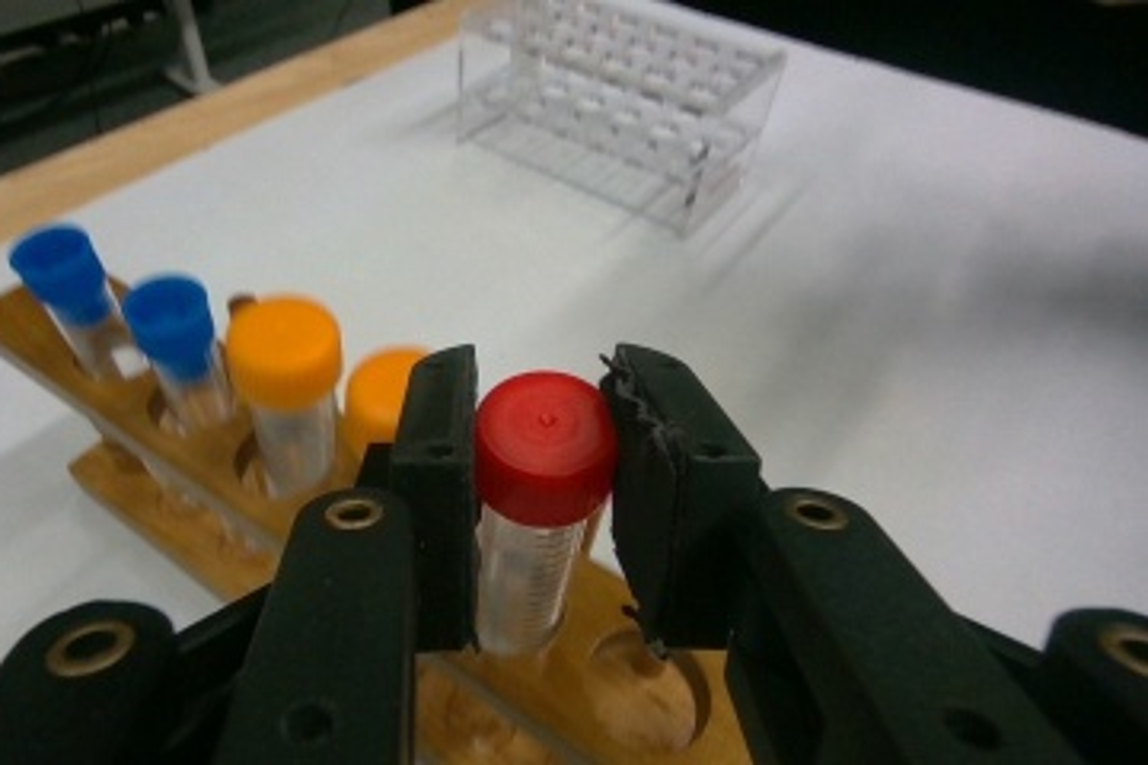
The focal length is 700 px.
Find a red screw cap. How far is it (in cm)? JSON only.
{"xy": [546, 454], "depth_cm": 8.3}
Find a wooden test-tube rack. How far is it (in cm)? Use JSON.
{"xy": [588, 702], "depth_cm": 12.3}
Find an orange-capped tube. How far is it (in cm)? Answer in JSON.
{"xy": [282, 342], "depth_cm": 12.6}
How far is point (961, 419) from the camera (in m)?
0.283
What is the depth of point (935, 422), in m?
0.282
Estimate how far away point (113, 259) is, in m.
0.339
